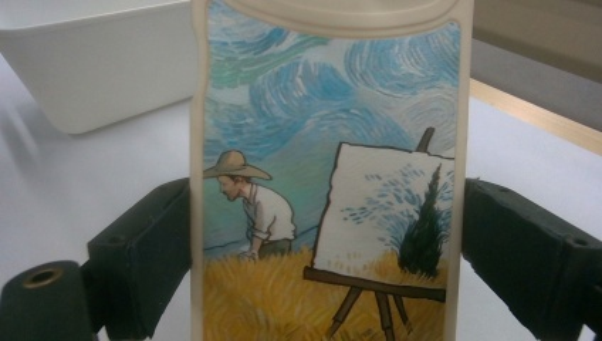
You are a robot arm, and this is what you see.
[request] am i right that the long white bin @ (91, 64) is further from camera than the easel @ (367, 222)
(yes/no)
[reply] Yes.
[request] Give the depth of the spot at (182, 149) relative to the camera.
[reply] 26.7 cm.
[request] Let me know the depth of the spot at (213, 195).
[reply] 7.6 cm.
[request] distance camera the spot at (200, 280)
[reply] 7.8 cm.
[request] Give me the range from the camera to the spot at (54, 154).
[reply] 25.4 cm.
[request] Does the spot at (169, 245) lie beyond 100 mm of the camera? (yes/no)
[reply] No.
